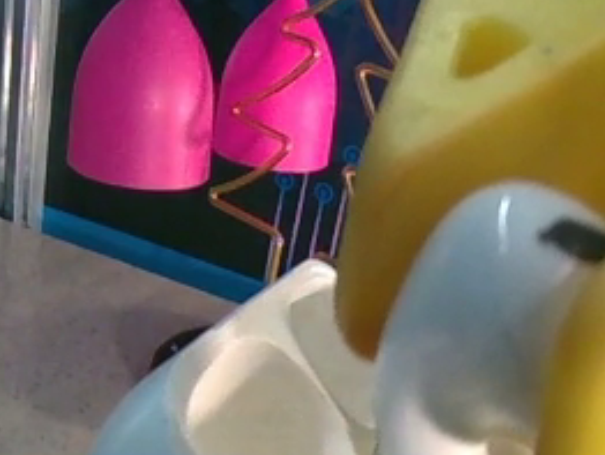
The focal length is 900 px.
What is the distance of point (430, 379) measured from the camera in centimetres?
4.8

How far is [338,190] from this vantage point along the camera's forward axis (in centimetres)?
76.1

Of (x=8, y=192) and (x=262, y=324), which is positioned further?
(x=8, y=192)

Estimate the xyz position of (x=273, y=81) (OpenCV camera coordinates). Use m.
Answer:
(-0.016, -0.091, 0.588)

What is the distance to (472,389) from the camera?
47 millimetres

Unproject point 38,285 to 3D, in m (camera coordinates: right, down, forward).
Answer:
(-0.196, 0.045, 0.723)

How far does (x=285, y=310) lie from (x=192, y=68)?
479 mm

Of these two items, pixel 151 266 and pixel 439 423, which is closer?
pixel 439 423

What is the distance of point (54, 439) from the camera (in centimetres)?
54.6

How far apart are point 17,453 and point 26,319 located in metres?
0.16

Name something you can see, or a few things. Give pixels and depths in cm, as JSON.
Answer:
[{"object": "glossy white earbud", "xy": [490, 356], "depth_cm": 4.5}]

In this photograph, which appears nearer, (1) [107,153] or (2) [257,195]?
(1) [107,153]

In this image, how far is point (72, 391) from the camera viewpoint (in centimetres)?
59.5

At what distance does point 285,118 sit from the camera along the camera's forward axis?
0.60 m

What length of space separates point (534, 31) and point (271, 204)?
0.73m

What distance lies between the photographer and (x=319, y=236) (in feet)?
2.56

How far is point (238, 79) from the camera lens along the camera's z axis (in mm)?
603

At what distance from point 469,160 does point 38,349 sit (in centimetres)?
61.9
